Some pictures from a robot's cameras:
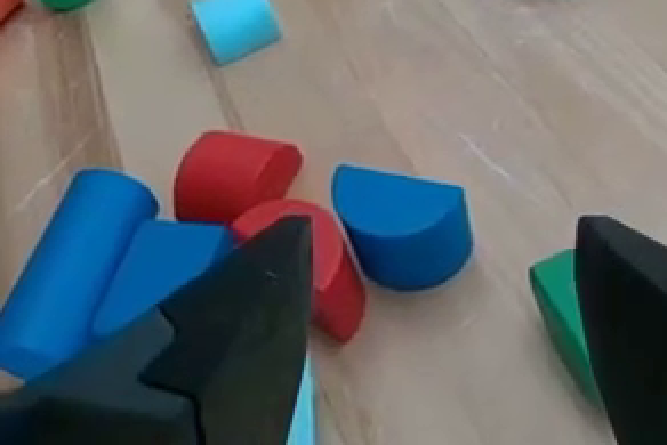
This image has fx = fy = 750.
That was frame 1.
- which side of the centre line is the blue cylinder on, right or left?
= left
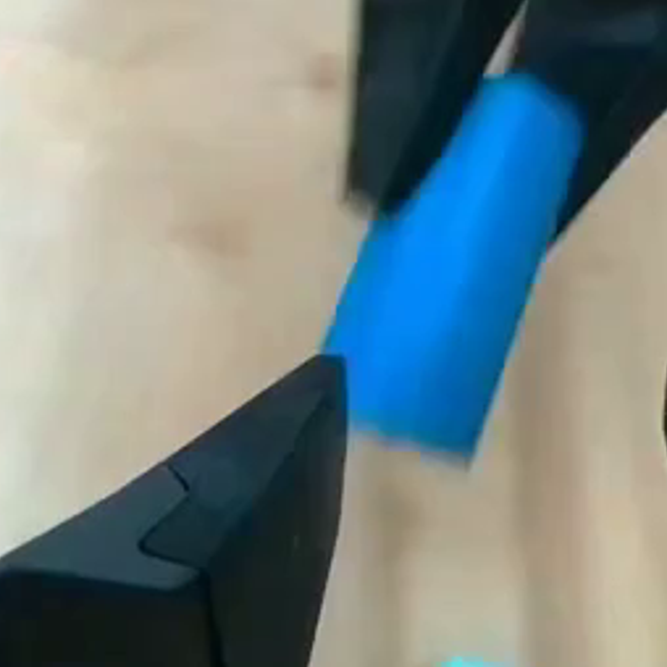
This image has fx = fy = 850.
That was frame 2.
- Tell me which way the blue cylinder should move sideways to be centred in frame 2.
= left
